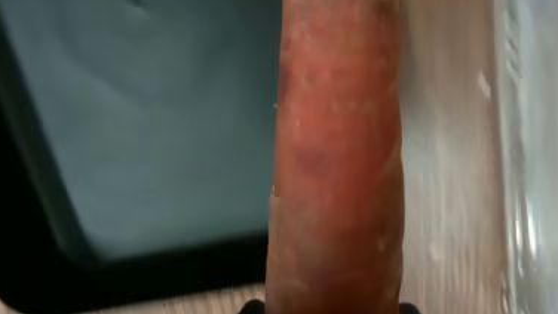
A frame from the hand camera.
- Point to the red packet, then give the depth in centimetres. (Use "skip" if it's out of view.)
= skip
